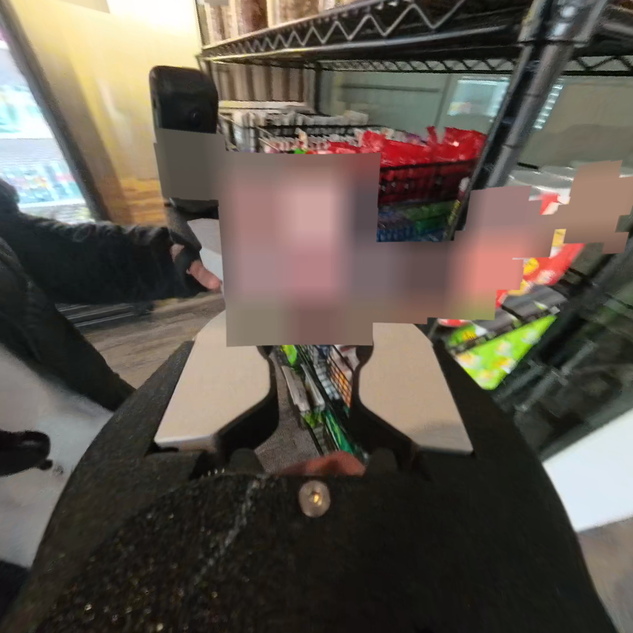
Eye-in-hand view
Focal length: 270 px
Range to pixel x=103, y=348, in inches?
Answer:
63.1
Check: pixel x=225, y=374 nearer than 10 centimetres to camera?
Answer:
yes
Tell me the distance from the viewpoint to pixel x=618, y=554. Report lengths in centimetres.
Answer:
99.4
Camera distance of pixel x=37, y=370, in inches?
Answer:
8.2
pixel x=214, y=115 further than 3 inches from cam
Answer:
yes
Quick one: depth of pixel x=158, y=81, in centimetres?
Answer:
17.6
